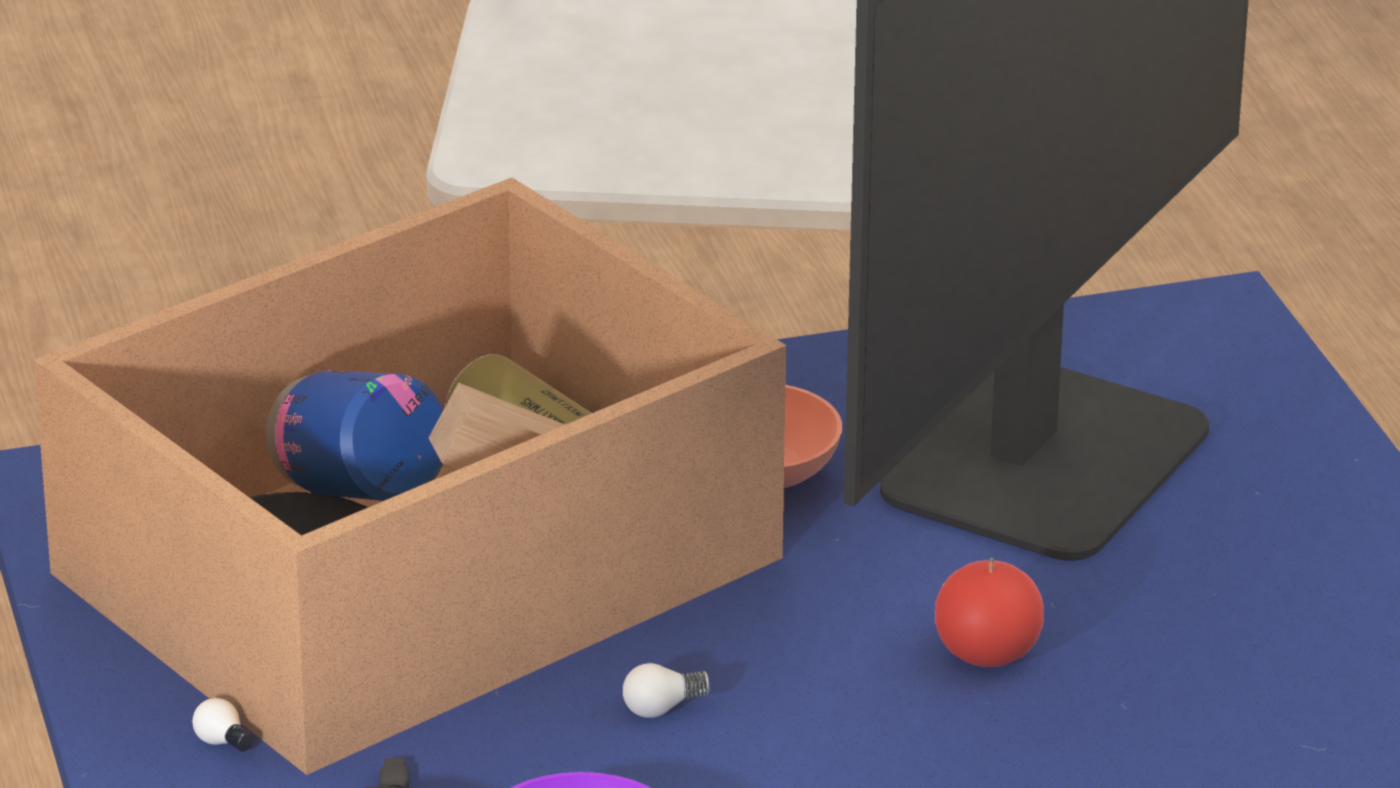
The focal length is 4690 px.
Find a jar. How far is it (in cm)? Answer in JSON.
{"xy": [355, 434], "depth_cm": 311.4}
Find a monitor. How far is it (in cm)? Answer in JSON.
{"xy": [1003, 235], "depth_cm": 313.5}
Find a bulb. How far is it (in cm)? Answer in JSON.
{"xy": [221, 725], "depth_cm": 301.0}
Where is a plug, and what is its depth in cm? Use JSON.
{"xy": [394, 773], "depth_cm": 298.2}
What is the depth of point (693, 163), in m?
4.204
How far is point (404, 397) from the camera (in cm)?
313.6
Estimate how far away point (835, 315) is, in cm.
488.4
